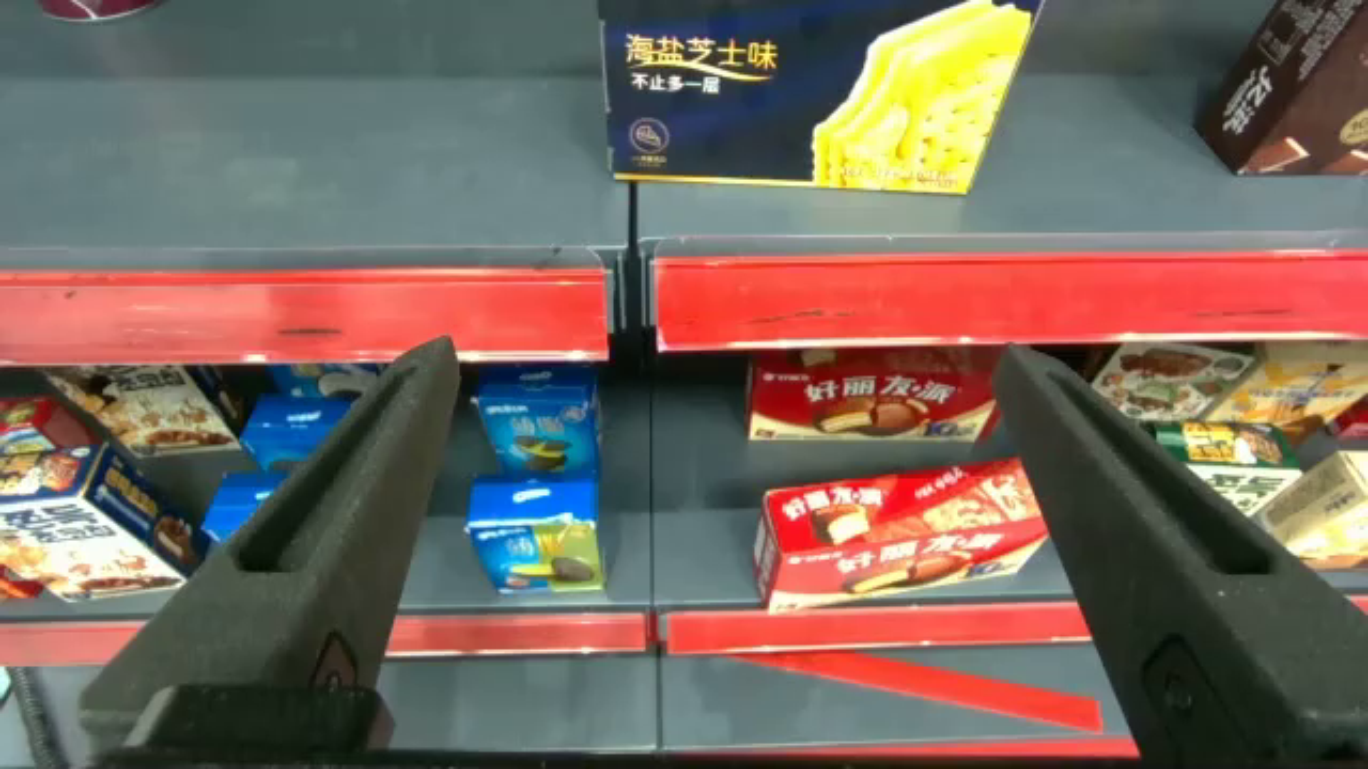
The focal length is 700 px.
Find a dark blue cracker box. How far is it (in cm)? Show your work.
Position in the image: (535, 398)
Opposite edges: (484, 419), (597, 419)
Span in the image = 597 - 484 = 113 px
True span ≈ 9.3 cm
Distance from the camera = focal length · true span / span in the image = 700 · 9.3 / 113 = 57.6 cm
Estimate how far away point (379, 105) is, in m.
0.344
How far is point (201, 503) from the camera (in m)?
0.635
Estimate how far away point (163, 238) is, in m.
0.281
